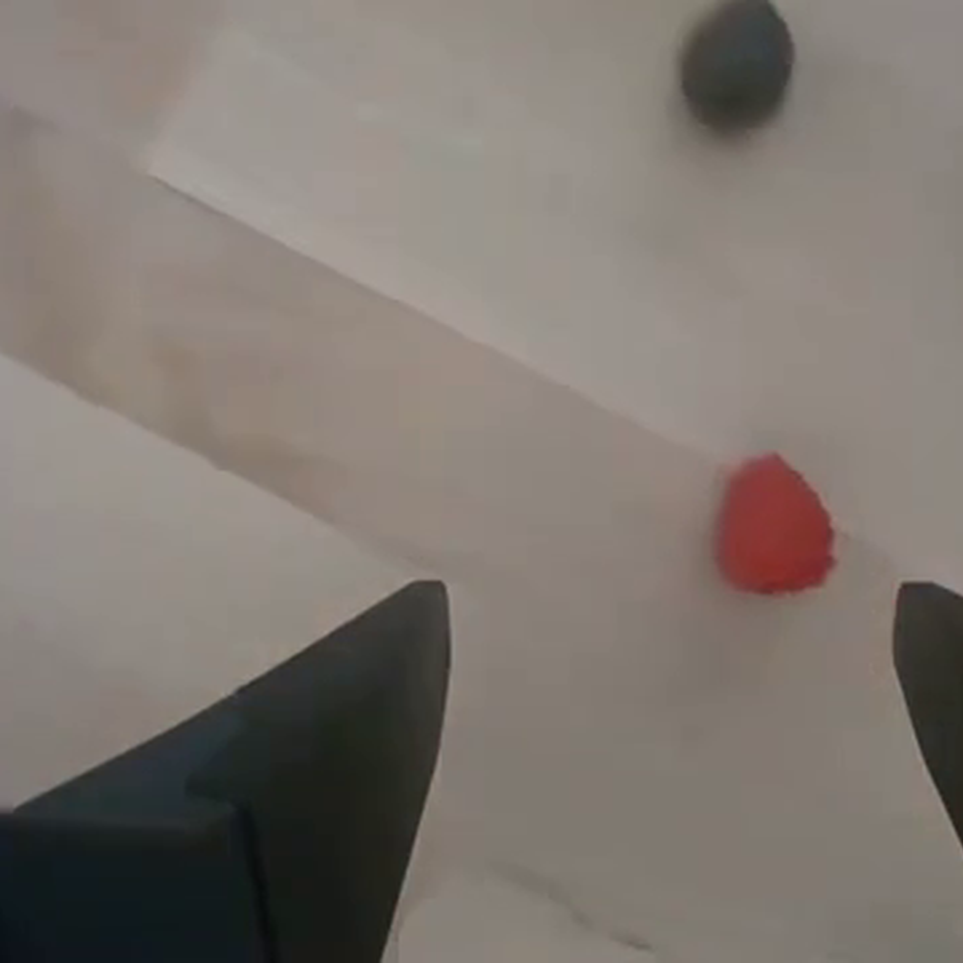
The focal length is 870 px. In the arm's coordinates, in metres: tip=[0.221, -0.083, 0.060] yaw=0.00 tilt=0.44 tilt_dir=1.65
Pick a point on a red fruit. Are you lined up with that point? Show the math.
Red fruit: pixel (774, 525)
Going straight down, the gripper lands at: (671, 599)
Offset right in the picture ≈ 0.020 m
Offset up in the picture ≈ 0.015 m
Picture right, in the arm's axes = (cos(yaw), sin(yaw)) = (cos(0.00), sin(0.00)) = (1.000, 0.000)
Picture up, in the arm's axes = (-sin(yaw), cos(yaw)) = (0.000, 1.000)
Move = offset right × picture right + offset up × picture up = 0.020 × (1.000, 0.000) + 0.015 × (0.000, 1.000) = (0.020, 0.015) m
Goal = tip + move = (0.221, -0.083) + (0.020, 0.015) = (0.241, -0.068) m
Distance to move = √(0.020² + 0.015²) = 0.025 m
Lined up (within 0.02 m)? 0.025 ≥ 0.02, so no
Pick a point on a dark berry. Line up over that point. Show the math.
Dark berry: pixel (734, 62)
Going straight down, the gripper lands at: (671, 599)
Offset right in the picture ≈ 0.013 m
Offset up in the picture ≈ 0.112 m
Picture right, in the arm's axes = (cos(yaw), sin(yaw)) = (cos(0.00), sin(0.00)) = (1.000, 0.000)
Picture up, in the arm's axes = (-sin(yaw), cos(yaw)) = (0.000, 1.000)
Move = offset right × picture right + offset up × picture up = 0.013 × (1.000, 0.000) + 0.112 × (0.000, 1.000) = (0.013, 0.112) m
Goal = tip + move = (0.221, -0.083) + (0.013, 0.112) = (0.234, 0.029) m
Distance to move = √(0.013² + 0.112²) = 0.113 m
Lined up already (within 0.02 m)? 0.113 ≥ 0.02, so no
